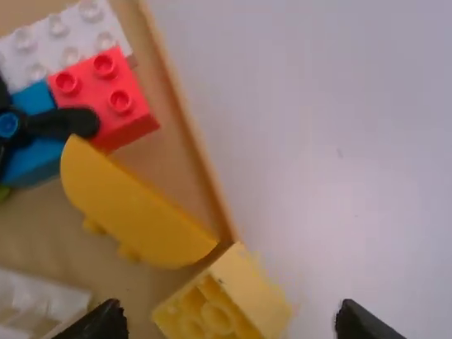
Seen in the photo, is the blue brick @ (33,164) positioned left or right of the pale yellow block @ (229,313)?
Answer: left
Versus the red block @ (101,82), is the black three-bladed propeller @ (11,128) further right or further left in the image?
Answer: left
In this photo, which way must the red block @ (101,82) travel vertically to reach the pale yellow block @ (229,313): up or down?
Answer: down
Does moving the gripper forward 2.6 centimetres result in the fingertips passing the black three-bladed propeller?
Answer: No
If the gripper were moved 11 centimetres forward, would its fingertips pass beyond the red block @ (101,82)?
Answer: Yes
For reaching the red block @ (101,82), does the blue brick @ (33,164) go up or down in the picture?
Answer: up
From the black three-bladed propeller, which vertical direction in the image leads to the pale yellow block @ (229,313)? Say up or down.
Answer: down
